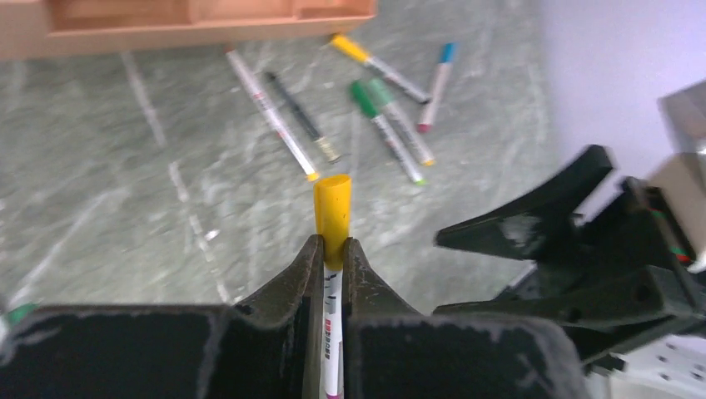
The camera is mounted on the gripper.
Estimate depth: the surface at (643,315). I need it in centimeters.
15.5cm

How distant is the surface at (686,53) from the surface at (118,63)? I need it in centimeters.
69.8cm

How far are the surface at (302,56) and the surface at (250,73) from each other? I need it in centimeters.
5.7cm

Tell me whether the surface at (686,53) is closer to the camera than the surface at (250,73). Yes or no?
No

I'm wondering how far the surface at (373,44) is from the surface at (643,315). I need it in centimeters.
33.1cm

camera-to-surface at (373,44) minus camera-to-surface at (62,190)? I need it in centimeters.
14.7cm

